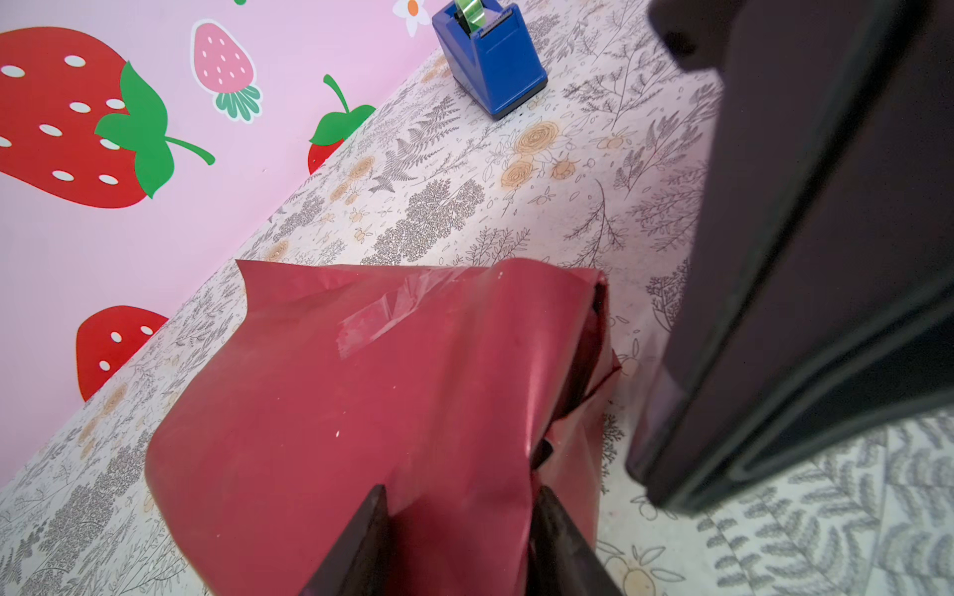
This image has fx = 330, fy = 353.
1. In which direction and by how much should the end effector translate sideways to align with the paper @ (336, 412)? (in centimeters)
4.5 to the left
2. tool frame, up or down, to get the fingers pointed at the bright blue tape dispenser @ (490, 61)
up
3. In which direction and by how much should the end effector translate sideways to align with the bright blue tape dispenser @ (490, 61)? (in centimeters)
2.9 to the right
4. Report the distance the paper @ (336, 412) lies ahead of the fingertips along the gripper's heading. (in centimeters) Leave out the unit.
3.4
